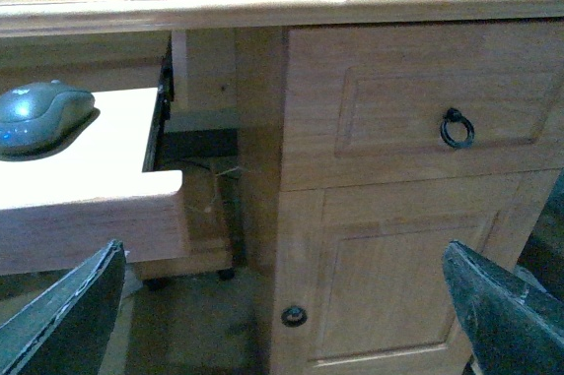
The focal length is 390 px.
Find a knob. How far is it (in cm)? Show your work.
Position in the image: (294, 315)
Edge pixels: (281, 316), (307, 316)
Apparent size = 307 − 281 = 26 px
Actual size ≈ 4.4 cm
Depth = focal length × actual size / apparent size = 390 × 4.4 / 26 = 66.0 cm
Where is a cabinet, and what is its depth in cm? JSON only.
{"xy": [407, 221], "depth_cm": 56.3}
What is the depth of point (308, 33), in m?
0.39
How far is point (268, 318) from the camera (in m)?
0.69
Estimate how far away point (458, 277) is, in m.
0.10
